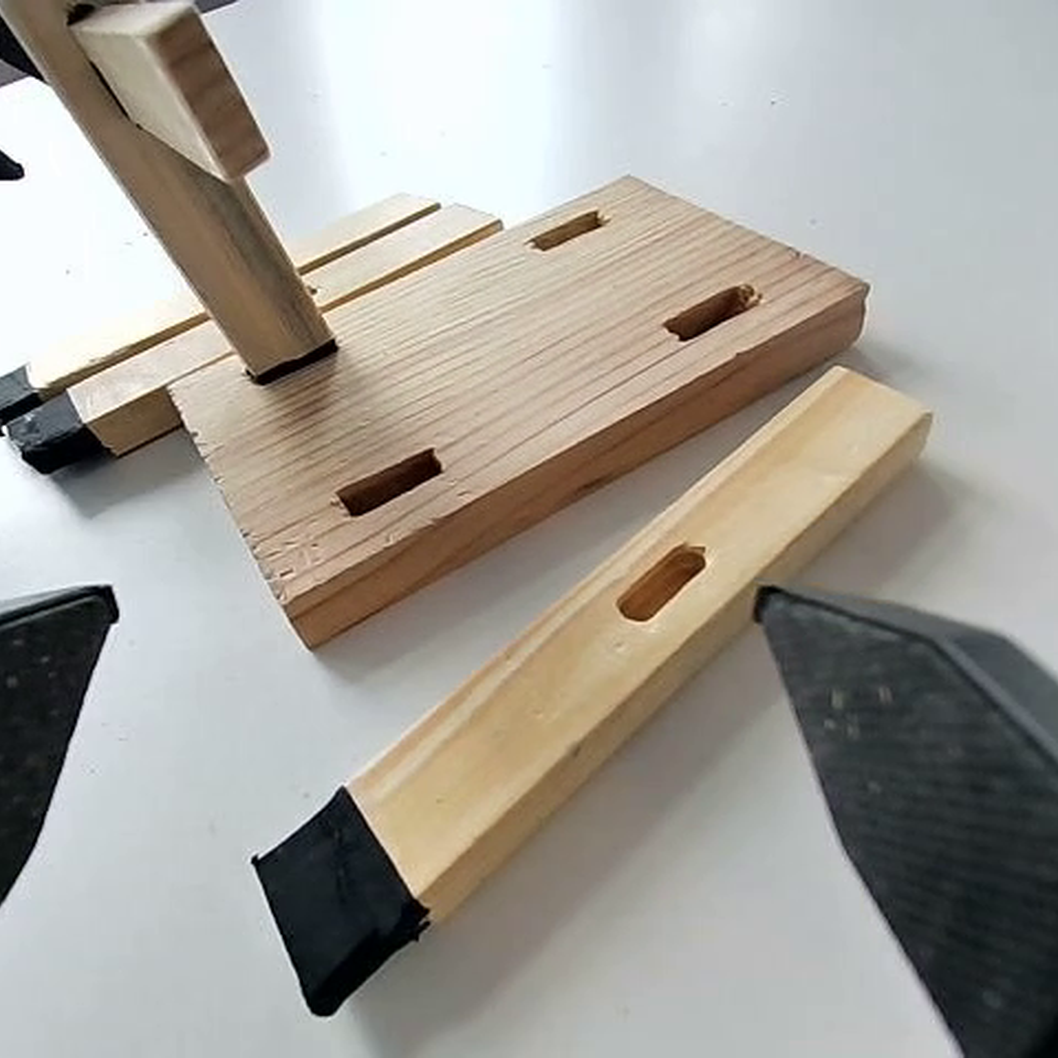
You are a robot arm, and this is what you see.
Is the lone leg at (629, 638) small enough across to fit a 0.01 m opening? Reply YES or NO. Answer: NO
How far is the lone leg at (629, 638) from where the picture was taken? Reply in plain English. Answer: The z-distance from the camera to the lone leg at (629, 638) is 17.0 cm.
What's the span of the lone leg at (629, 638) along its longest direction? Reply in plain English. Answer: Measured along its longest side, the lone leg at (629, 638) is about 22.2 cm.
